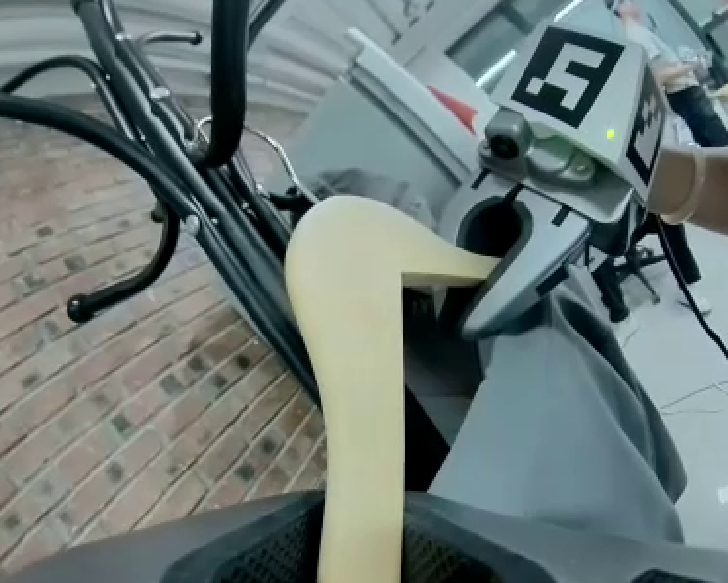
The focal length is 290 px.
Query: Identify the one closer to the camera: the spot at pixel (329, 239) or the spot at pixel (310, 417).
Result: The spot at pixel (329, 239)
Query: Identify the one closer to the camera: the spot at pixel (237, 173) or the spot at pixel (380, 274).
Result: The spot at pixel (380, 274)
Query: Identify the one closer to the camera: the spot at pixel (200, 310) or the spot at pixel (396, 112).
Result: The spot at pixel (396, 112)
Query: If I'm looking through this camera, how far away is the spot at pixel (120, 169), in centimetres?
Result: About 72.2 cm
